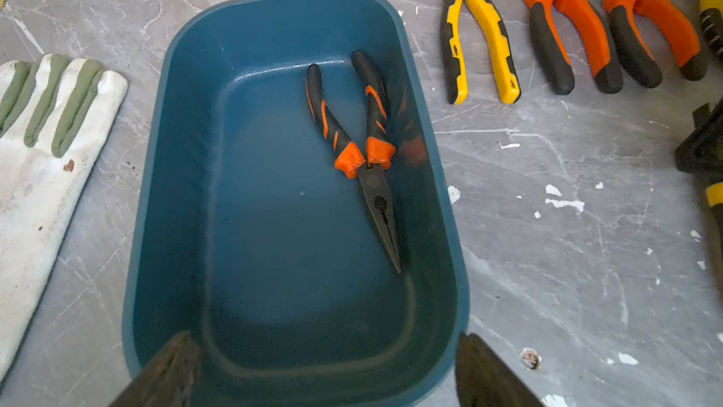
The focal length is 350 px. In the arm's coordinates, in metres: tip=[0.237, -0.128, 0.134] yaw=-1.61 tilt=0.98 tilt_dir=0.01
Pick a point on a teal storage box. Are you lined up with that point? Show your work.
Teal storage box: at (324, 337)
Spot straight below the gripper: (336, 356)
Gap right in the picture ~ -0.007 m
Gap up in the picture ~ 0.010 m
Picture right, in the arm's axes = (cos(yaw), sin(yaw)) = (cos(-1.61), sin(-1.61)) = (-0.039, -0.999)
Picture up, in the arm's axes = (-sin(yaw), cos(yaw)) = (0.999, -0.039)
Move = gap right * picture right + gap up * picture up = -0.007 * (-0.039, -0.999) + 0.010 * (0.999, -0.039) = (0.010, 0.007) m
New position = tip + move = (0.237, -0.128) + (0.010, 0.007) = (0.247, -0.121) m
Distance to move = sqrt(0.010**2 + 0.007**2) = 0.012 m
Lined up (within 0.02 m)? 0.012 < 0.02, so yes
